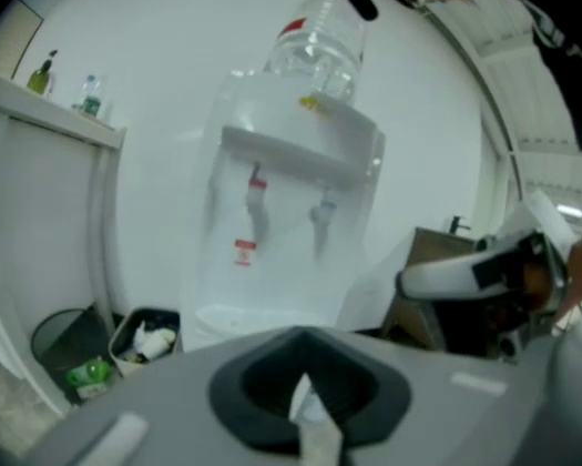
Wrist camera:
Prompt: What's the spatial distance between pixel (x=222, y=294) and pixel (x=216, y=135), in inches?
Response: 9.9 in

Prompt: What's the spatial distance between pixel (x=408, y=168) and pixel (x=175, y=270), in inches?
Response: 44.5 in

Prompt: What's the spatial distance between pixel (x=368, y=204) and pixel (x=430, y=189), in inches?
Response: 34.9 in

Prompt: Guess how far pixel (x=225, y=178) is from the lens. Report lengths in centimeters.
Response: 24.2 cm

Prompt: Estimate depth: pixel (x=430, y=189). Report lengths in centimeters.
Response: 79.8 cm

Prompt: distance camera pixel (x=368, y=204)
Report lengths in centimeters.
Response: 28.2 cm

